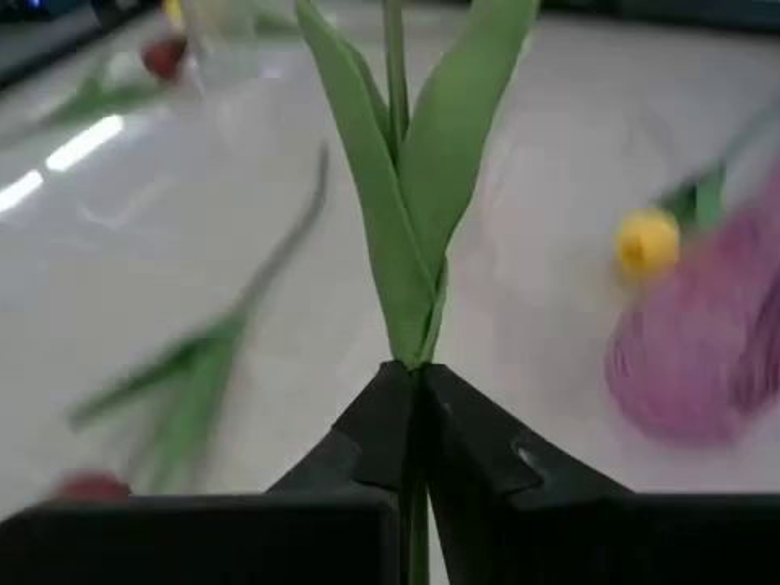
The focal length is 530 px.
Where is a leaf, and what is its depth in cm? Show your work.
Location: (439, 160)
Edge pixels: (415, 113), (485, 138)
Apparent size = √((485 - 415)² + (138 - 113)²) = 74 px
Actual size ≈ 1.5 cm
Distance = focal length × actual size / apparent size = 530 × 1.5 / 74 = 10.7 cm
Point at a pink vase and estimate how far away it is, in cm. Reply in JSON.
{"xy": [707, 340], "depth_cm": 21.4}
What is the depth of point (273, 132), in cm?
43.3
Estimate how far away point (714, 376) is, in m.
0.219
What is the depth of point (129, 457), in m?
0.253
